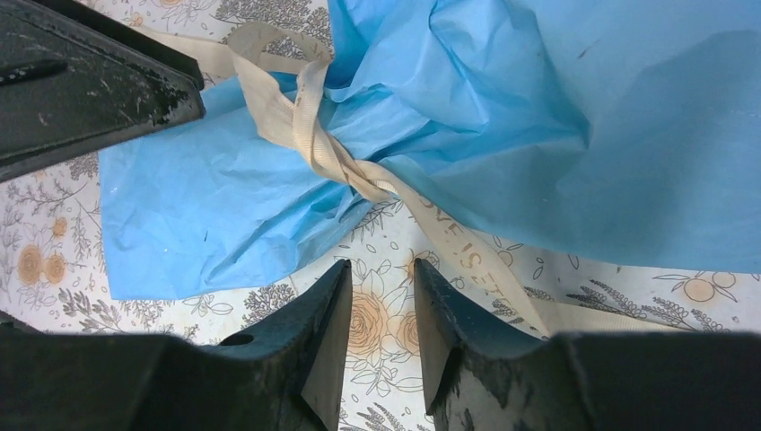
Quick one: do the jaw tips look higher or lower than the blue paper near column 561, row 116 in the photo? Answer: Lower
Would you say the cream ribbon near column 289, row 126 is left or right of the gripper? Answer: left
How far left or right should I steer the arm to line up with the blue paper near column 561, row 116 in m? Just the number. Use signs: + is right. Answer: 0.067
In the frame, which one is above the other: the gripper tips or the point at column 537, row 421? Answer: The gripper tips
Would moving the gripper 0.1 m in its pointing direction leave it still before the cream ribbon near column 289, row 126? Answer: Nope
